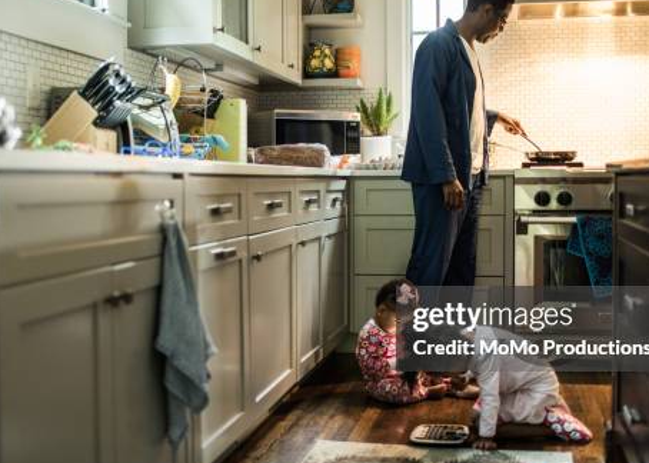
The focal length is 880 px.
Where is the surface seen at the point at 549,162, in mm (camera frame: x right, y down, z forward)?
(1125, -347, 4417)

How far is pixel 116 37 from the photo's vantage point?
3.32 m

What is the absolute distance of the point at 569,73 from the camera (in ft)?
15.8

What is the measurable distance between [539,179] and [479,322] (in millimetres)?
738

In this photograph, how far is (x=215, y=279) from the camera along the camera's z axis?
2.43 m

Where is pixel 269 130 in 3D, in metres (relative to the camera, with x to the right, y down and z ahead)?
(-0.29, -0.53, 4.67)

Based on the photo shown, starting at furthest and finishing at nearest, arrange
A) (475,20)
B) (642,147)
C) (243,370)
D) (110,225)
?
(642,147) → (475,20) → (243,370) → (110,225)

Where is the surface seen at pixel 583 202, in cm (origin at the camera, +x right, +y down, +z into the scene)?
(122, -14, 417)

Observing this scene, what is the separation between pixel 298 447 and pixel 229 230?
0.84 m

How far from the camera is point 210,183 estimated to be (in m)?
2.42

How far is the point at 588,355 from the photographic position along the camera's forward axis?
4187mm

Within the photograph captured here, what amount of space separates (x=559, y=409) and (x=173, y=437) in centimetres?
158

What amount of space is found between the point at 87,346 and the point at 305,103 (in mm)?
3552

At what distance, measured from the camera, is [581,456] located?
9.38 feet

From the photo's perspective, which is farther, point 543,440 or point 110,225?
point 543,440

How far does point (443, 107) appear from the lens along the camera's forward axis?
149 inches

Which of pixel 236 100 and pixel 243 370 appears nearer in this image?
pixel 243 370

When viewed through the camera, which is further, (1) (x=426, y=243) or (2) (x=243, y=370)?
(1) (x=426, y=243)

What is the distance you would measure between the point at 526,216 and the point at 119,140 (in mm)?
2238

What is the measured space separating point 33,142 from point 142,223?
0.35 metres

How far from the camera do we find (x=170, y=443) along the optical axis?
2.10 meters

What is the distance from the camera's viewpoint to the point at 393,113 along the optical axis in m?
4.97

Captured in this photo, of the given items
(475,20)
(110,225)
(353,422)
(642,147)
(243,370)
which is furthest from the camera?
(642,147)
